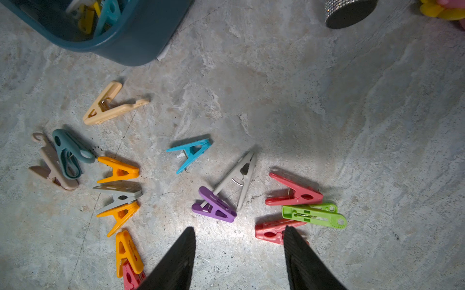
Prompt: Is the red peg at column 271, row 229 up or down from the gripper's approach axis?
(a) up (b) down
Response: (b) down

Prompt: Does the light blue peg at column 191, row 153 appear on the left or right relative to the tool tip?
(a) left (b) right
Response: (a) left

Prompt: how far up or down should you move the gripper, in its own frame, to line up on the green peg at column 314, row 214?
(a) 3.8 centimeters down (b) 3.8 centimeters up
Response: (a) 3.8 centimeters down

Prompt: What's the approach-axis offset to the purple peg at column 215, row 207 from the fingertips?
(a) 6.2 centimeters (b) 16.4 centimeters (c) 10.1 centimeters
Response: (a) 6.2 centimeters

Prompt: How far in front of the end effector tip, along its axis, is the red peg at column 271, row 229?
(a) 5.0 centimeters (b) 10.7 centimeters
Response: (a) 5.0 centimeters

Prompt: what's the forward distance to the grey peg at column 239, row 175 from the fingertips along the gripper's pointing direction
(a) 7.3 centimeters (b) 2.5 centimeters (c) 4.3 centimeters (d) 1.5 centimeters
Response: (a) 7.3 centimeters

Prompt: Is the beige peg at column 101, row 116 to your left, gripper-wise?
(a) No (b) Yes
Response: (b) Yes

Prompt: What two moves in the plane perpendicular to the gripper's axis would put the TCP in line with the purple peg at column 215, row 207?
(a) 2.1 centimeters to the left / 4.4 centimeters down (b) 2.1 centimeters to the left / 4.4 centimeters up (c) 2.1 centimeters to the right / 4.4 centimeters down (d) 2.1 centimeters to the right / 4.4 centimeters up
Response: (a) 2.1 centimeters to the left / 4.4 centimeters down

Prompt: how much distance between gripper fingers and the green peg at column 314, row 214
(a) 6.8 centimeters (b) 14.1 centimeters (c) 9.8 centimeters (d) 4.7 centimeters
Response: (c) 9.8 centimeters

